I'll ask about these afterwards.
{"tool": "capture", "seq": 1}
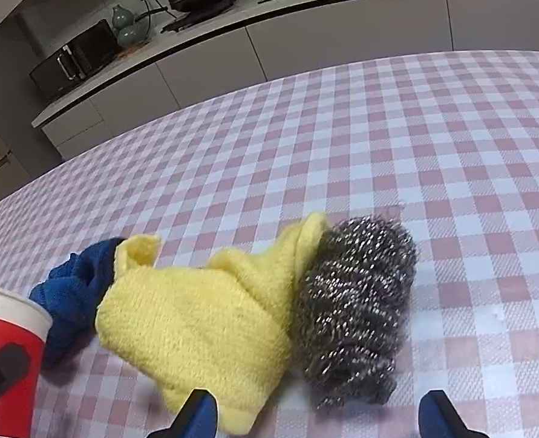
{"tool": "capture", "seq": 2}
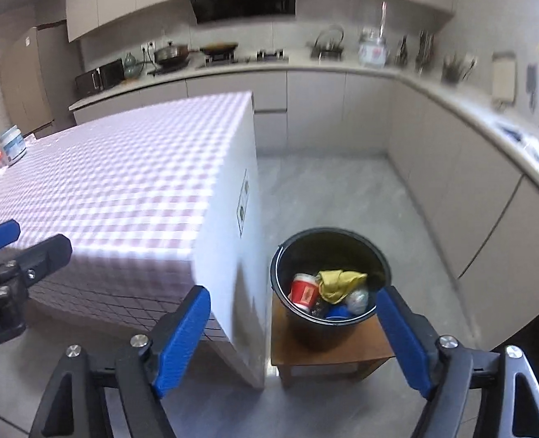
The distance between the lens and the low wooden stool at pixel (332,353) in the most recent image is 57.8 cm.
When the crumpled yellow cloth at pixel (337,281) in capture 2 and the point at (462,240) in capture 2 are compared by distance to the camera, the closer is the crumpled yellow cloth at pixel (337,281) in capture 2.
